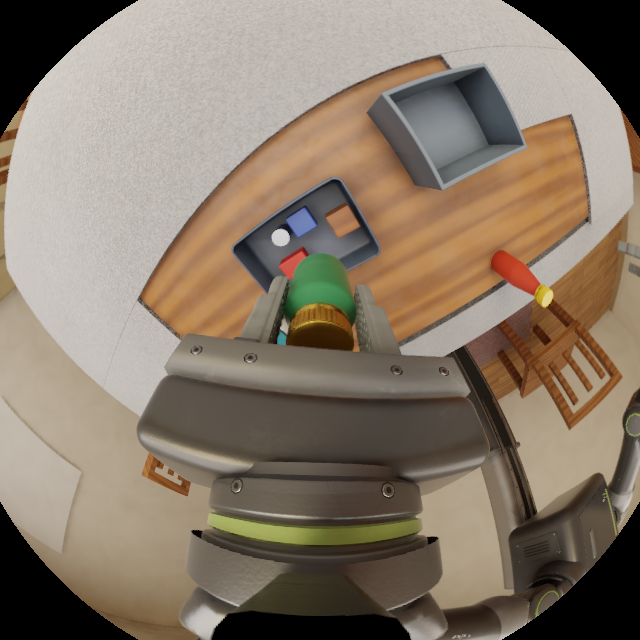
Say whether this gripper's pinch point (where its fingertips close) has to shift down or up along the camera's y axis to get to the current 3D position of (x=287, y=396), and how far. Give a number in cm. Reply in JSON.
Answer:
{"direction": "down", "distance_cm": 4.3}

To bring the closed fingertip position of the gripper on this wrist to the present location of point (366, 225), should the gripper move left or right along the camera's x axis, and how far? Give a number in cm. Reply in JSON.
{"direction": "right", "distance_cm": 5.3}

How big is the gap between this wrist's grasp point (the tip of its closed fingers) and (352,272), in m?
0.179

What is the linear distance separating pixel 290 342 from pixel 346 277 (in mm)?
70

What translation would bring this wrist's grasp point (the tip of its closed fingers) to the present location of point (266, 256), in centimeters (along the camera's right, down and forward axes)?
(-7.9, -7.2, 14.6)

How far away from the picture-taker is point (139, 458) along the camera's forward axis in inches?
63.30

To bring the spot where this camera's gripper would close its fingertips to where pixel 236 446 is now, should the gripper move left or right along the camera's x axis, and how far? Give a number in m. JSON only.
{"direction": "left", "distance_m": 0.021}

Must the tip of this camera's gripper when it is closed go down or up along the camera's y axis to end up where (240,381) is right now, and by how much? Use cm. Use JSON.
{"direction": "down", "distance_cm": 3.9}

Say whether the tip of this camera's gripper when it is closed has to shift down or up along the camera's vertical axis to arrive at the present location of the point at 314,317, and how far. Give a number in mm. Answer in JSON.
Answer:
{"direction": "down", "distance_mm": 19}

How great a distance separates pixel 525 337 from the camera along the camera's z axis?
137.4 centimetres

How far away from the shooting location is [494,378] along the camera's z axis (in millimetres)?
1709

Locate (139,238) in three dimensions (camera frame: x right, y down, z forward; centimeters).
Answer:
(-30.1, -13.6, 26.6)

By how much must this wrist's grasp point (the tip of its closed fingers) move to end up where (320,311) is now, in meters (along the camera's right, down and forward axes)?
(-0.001, 0.016, -0.048)

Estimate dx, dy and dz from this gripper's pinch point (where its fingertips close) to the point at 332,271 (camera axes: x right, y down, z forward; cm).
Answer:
(0.8, -1.2, -1.4)

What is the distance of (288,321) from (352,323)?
0.041 meters

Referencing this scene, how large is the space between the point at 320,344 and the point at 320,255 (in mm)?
85

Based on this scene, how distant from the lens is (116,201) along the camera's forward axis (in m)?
0.220

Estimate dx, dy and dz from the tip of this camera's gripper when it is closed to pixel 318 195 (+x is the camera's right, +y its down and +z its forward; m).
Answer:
(-0.003, -0.141, 0.094)

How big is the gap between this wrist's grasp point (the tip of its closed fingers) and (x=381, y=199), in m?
0.190

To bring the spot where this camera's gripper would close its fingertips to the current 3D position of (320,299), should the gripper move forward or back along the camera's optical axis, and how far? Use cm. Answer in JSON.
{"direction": "back", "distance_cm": 3.6}
